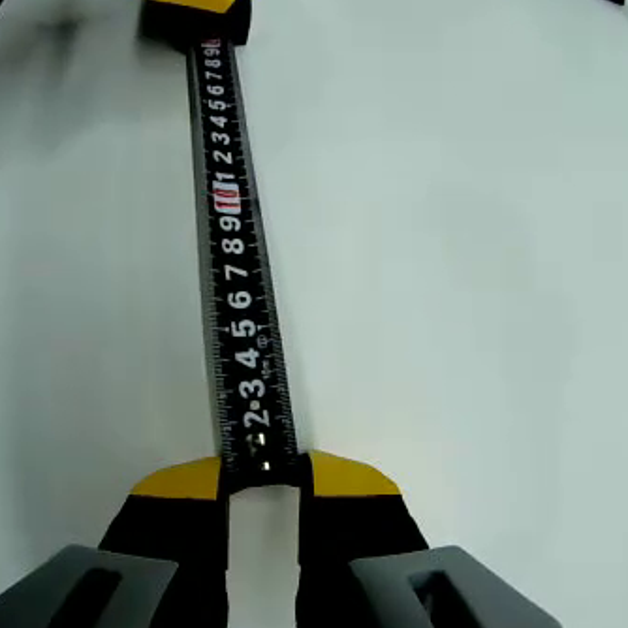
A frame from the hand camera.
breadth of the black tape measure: 22 millimetres
